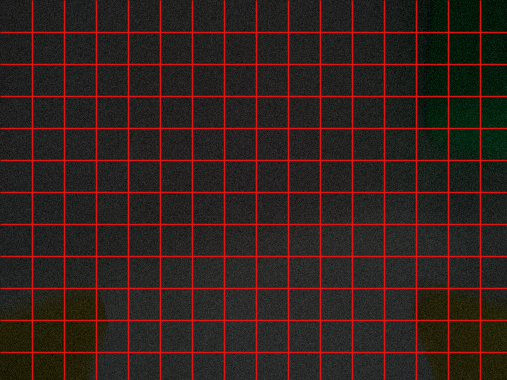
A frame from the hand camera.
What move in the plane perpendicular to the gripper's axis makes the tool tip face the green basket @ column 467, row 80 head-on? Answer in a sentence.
Move the gripper 0.199 m to the right and 0.039 m up.

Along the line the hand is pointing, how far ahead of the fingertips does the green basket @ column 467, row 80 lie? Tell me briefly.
I'd say 0.241 m.

